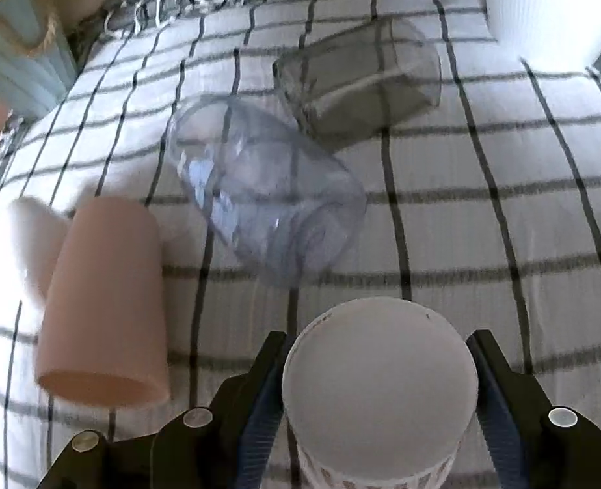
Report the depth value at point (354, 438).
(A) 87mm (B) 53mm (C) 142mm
A
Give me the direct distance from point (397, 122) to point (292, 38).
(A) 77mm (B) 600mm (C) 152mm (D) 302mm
C
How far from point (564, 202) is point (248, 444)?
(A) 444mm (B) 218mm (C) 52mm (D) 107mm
B
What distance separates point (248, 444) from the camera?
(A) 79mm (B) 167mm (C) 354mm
A
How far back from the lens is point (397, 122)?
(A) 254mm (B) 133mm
A
